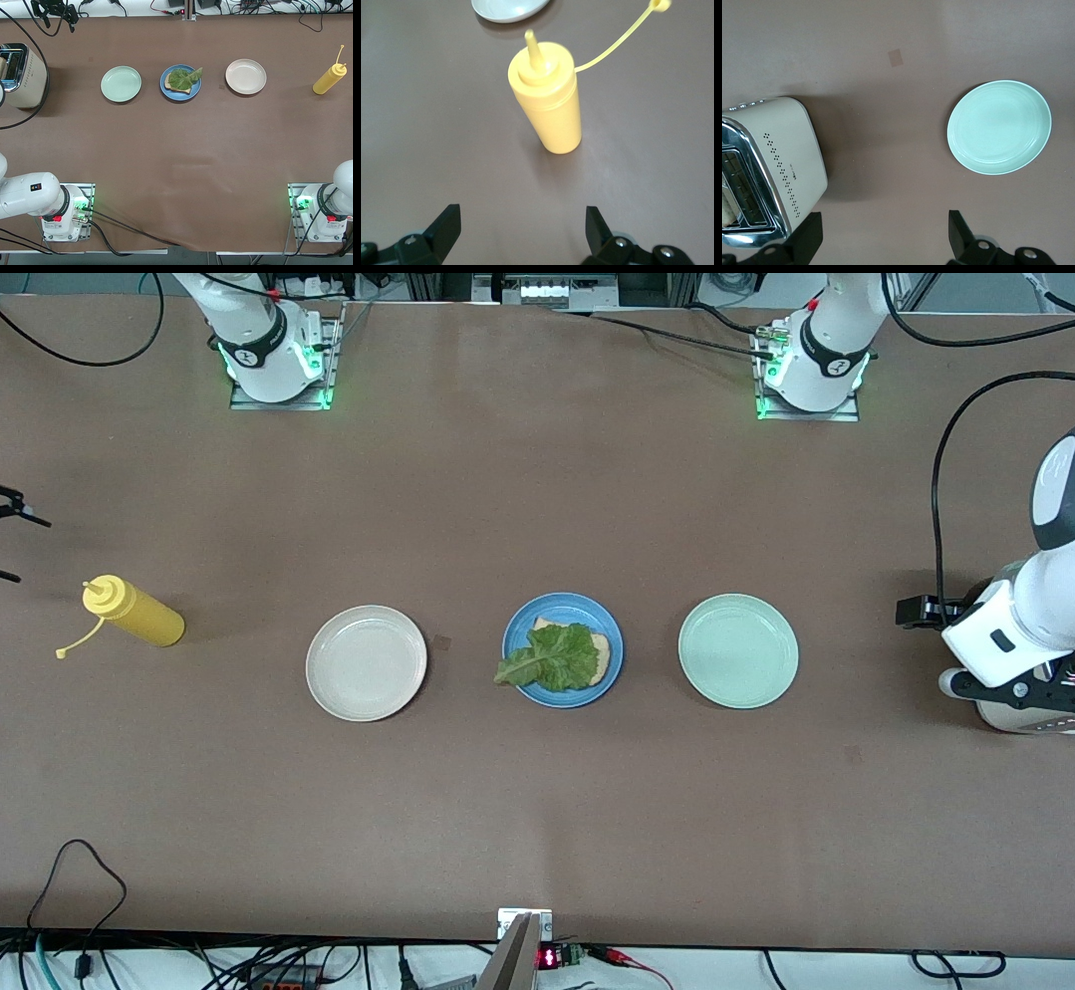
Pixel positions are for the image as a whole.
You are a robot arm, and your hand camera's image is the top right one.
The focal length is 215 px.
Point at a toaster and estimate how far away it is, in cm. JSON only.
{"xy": [769, 171], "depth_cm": 33.4}
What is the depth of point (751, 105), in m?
0.372
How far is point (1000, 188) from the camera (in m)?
0.494
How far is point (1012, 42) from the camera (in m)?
0.385
